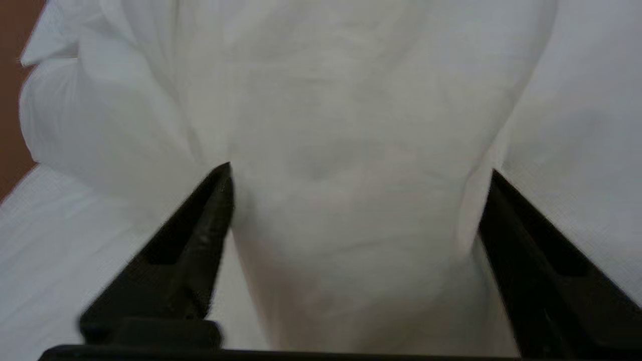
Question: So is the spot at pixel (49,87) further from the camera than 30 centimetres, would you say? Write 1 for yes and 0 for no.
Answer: 1

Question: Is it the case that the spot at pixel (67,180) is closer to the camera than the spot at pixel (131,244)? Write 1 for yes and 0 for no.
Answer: 0

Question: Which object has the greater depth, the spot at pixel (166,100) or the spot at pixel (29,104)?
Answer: The spot at pixel (29,104)

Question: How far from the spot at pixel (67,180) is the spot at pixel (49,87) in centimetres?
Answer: About 15.0 centimetres

